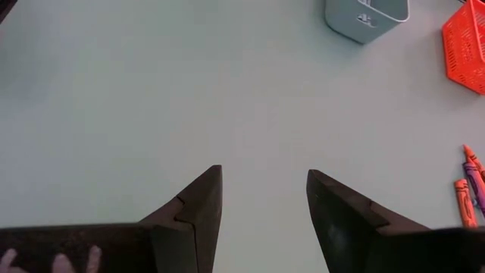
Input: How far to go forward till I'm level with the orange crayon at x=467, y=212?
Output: 171 mm.
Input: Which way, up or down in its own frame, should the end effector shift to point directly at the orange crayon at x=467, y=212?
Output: Down.
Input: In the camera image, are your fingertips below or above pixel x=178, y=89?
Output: Below.
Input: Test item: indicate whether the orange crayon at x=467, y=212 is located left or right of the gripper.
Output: Right.
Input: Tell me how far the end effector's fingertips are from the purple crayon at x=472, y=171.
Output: 400 mm.
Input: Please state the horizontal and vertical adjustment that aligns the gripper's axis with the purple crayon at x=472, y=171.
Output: Right 316 mm and down 114 mm.
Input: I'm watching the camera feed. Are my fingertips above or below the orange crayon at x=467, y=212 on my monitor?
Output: Above.
